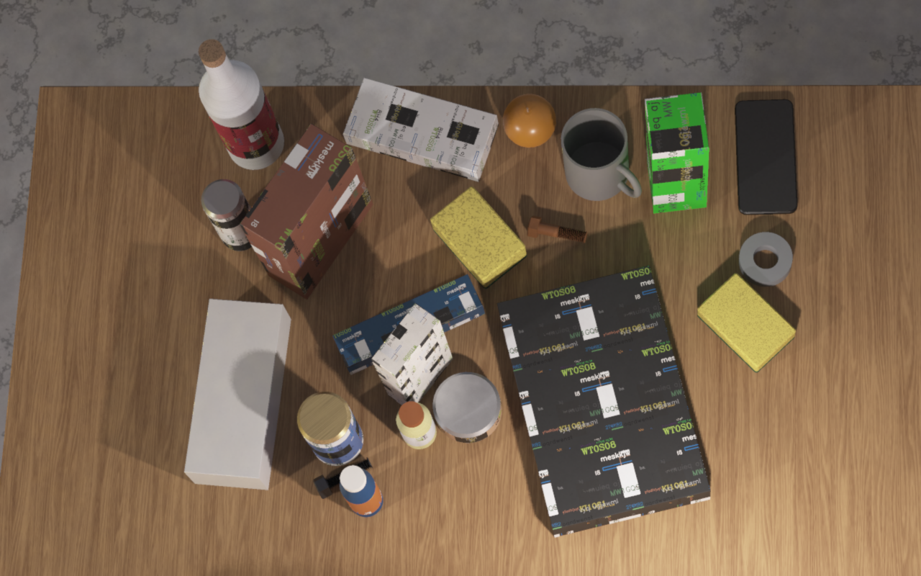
How much distance lies between the bottle at (360, 491) and the bolt at (553, 230), point to point?
a) 0.43 meters
b) 0.21 meters
-> a) 0.43 meters
How much distance lies between the can at (227, 212) and point (358, 211), point to point?
a) 0.04 meters
b) 0.09 meters
c) 0.18 meters
d) 0.39 meters
-> c) 0.18 meters
How much distance lies between point (738, 313) and point (141, 404), point to point?
a) 0.24 meters
b) 0.77 meters
c) 0.43 meters
-> b) 0.77 meters
How much distance lies between point (894, 368) and point (457, 337), point to point?
a) 1.82 meters
b) 0.55 meters
c) 1.00 meters
-> b) 0.55 meters
How much distance lies between point (535, 9) and point (280, 338), point to point?
a) 2.95 meters
b) 0.61 meters
c) 1.34 meters
d) 0.28 meters
-> c) 1.34 meters
Are the camera and the bottle at (360, 491) separated by more than 5 meters?
a) No
b) Yes
-> a) No
Need depth of the bolt at (553, 230) from the camera.
a) 0.59 meters
b) 0.27 meters
c) 1.29 meters
d) 2.83 meters
-> d) 2.83 meters
